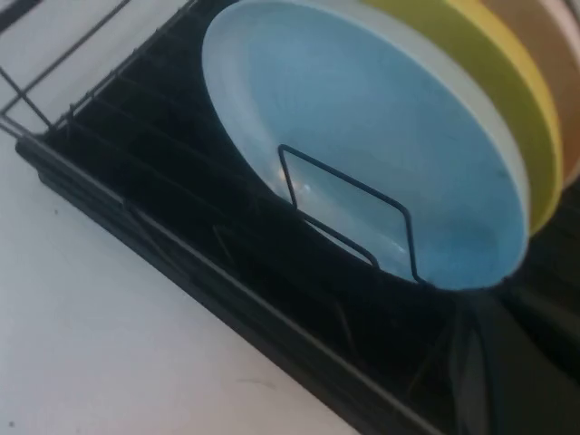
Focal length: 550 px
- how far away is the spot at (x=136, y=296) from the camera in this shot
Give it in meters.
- Close to 0.393 meters.
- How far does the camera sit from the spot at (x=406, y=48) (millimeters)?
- I'd estimate 209 millimeters.
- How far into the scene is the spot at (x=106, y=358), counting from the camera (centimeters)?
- Its depth is about 37.1 centimeters.
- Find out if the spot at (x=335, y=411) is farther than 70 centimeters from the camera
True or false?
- False
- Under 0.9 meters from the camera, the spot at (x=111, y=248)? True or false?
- True
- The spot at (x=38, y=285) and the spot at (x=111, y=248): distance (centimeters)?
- roughly 5.9 centimeters
